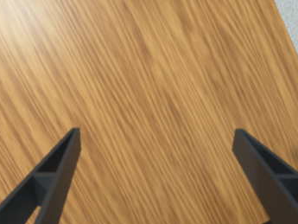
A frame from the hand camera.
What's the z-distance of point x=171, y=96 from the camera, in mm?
416
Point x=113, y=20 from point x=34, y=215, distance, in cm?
35.4
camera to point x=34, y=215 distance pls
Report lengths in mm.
433
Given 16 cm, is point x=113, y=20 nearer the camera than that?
No
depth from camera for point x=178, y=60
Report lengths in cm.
40.4
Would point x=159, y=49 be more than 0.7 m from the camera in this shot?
No
